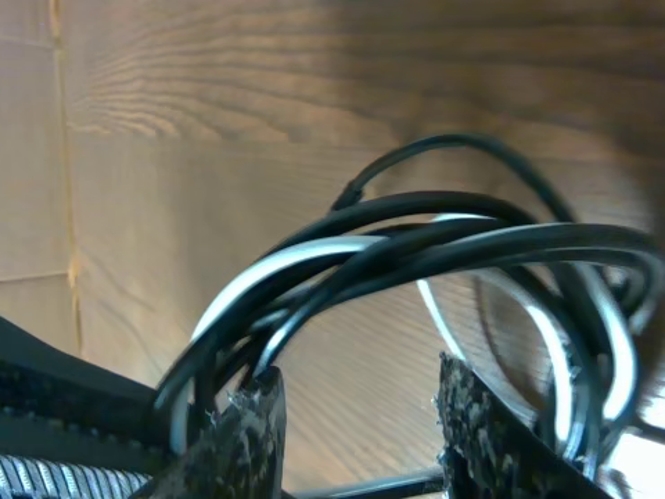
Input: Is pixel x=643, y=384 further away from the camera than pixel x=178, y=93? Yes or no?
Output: No.
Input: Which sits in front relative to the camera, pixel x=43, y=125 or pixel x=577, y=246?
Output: Pixel x=577, y=246.
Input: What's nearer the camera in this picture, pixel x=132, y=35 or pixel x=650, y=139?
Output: Pixel x=650, y=139.
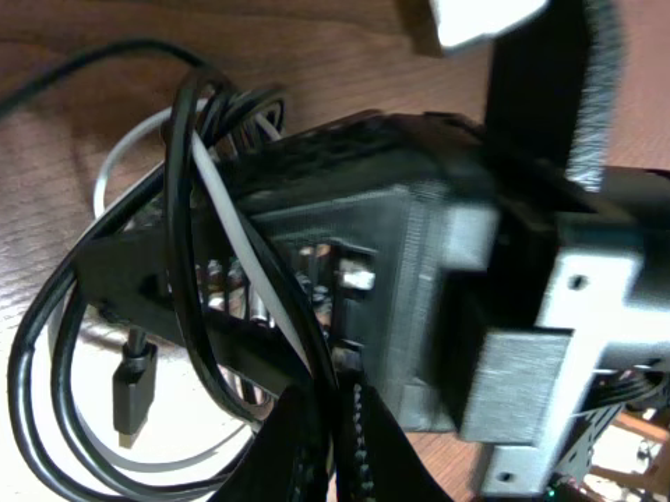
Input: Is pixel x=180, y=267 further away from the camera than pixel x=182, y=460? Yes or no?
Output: No.
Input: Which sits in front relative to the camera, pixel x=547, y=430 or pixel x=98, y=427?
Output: Pixel x=547, y=430.
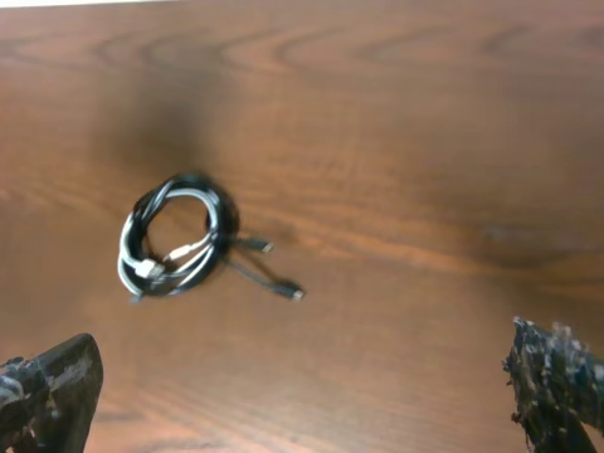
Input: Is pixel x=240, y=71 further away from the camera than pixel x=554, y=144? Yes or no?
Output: Yes.
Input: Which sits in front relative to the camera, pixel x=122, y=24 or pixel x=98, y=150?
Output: Pixel x=98, y=150.
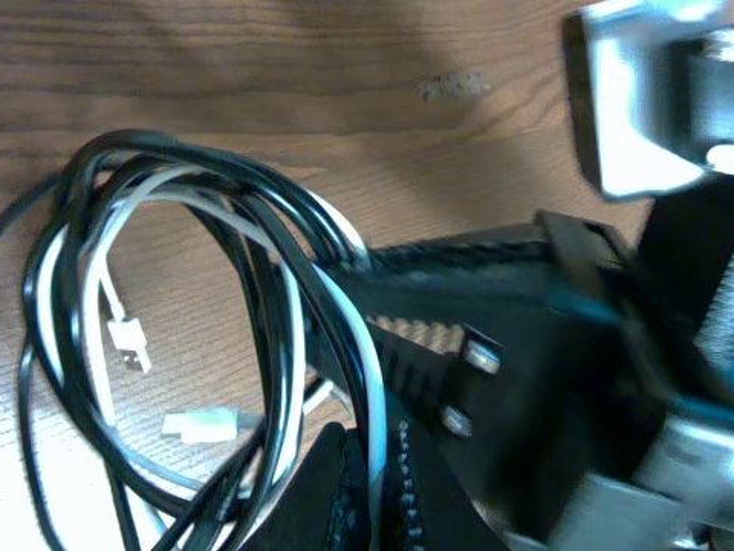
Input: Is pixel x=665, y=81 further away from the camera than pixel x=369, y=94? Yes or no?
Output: No.
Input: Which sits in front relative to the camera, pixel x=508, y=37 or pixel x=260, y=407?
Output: Pixel x=260, y=407.
